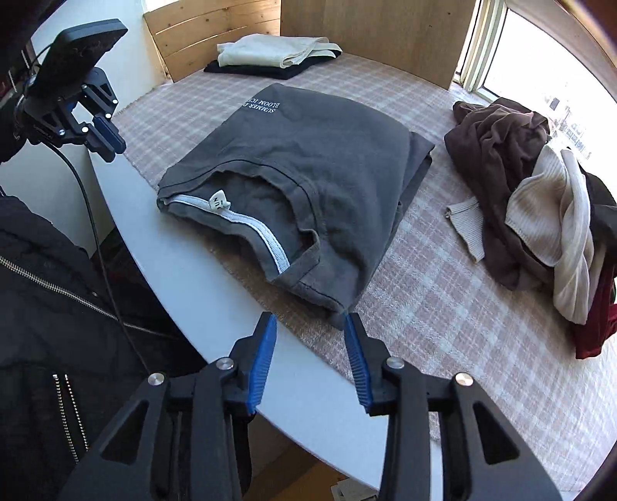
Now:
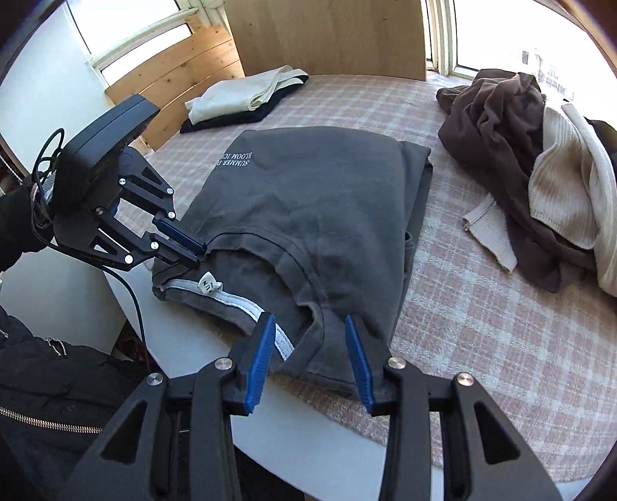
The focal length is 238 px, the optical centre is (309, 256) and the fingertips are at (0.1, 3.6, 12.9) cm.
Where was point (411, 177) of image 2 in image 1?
[413, 162]
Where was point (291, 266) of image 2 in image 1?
[302, 198]
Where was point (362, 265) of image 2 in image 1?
[360, 212]
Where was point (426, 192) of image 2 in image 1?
[421, 178]
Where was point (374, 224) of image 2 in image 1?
[376, 187]
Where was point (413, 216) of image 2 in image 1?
[406, 191]
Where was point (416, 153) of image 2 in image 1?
[422, 144]
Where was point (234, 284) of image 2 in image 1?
[243, 206]
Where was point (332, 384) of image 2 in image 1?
[319, 299]
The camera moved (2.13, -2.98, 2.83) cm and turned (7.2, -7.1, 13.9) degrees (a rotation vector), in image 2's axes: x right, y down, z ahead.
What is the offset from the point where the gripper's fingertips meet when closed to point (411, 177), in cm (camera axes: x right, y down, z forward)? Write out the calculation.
Match in image 1: (413, 162)
Lens distortion: too large to triangulate
Depth by eye ≈ 21.1 cm
Right of the camera ≈ 10.1 cm
Down from the camera ≈ -7.9 cm
Offset = (right, down, depth) - fingertips = (10.1, -7.9, 21.1) - (0.1, 3.6, 12.9) = (10.0, -11.5, 8.2) cm
Between the fingers? no
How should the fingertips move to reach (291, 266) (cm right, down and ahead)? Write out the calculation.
Match in image 1: (302, 198)
Lens distortion: small
Without the rotation = (302, 198) rotated by (-7.2, 7.1, -13.9) degrees = (321, 228)
Disparity in y = 228 - 266 = -38 px
Pixels from centre = 228 - 256 = -28 px
Depth = (focal length × move down - pixels from centre × move ahead) / disparity = (238 × (-2.98) - (-28) × 2.83) / (-38) = (-709.24 - (-79.24)) / (-38) = -630 / (-38) = 16.6 cm
Right of the camera = (x - centre x) × depth / focal length = (291 - 309) × 16.6 / 238 = -1.3 cm
Down from the camera = (y - centre y) × depth / focal length = (266 - 256) × 16.6 / 238 = 0.7 cm
Offset = (right, down, depth) - fingertips = (-1.3, 0.7, 16.6) - (0.1, 3.6, 12.9) = (-1.4, -2.9, 3.7) cm
Between the fingers? no
